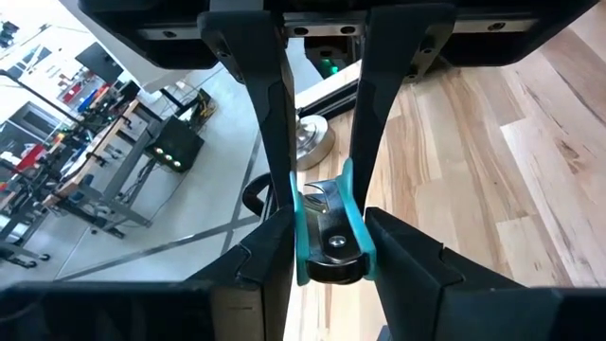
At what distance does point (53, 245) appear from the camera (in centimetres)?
377.7

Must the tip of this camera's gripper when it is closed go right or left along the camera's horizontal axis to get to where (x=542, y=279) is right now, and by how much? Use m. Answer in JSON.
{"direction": "right", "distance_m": 0.229}

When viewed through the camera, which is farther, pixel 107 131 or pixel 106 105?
pixel 106 105

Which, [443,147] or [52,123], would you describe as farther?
[52,123]

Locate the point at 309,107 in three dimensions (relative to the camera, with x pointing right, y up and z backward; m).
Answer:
(0.010, 0.157, -0.737)

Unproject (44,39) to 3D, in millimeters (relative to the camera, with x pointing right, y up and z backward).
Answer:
(-2986, 1527, -3471)

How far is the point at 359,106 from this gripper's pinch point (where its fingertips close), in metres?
0.049

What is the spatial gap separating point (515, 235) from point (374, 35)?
1.099 ft

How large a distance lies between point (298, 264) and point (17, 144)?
4602 mm

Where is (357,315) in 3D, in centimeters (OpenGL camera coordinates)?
(6.9, -18.9, -40.3)

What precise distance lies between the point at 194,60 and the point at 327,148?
50.3 cm

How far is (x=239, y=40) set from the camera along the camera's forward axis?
11.6cm

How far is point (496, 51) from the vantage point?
0.139 metres

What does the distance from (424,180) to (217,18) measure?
1.373 feet

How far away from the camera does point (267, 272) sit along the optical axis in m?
0.062

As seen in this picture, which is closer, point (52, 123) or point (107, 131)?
point (107, 131)

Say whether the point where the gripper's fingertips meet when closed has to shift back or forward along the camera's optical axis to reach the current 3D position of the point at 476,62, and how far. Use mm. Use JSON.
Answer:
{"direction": "forward", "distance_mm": 41}

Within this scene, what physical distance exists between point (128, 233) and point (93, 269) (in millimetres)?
475

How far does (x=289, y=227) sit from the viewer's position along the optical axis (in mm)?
89

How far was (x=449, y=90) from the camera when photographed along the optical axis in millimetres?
562

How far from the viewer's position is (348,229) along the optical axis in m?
0.099

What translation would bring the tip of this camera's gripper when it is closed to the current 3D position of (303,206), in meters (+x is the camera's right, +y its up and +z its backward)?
(-0.011, 0.007, -0.001)

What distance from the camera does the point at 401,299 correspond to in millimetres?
78

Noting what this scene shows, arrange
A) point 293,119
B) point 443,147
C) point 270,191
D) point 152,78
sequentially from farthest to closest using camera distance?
point 270,191
point 443,147
point 152,78
point 293,119

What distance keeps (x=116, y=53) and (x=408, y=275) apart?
457mm

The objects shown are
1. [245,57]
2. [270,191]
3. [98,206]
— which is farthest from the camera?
[98,206]

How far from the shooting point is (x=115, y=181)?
2635 mm
